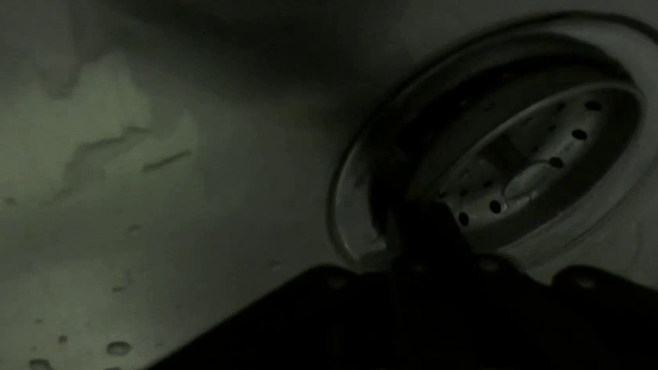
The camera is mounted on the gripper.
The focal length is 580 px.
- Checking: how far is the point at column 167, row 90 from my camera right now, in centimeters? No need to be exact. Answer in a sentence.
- Seen from the camera, the point at column 167, row 90 lies at a depth of 13 cm.
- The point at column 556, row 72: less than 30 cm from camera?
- Yes.
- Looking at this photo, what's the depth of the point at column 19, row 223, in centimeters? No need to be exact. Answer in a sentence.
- The point at column 19, row 223 sits 15 cm from the camera.
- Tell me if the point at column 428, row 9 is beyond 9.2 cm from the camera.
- Yes.
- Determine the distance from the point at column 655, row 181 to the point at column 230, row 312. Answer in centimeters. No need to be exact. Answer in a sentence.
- The vector from the point at column 655, row 181 to the point at column 230, row 312 has a length of 16 cm.
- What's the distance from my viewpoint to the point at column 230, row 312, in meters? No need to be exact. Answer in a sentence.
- The distance between the lens and the point at column 230, row 312 is 0.20 m.
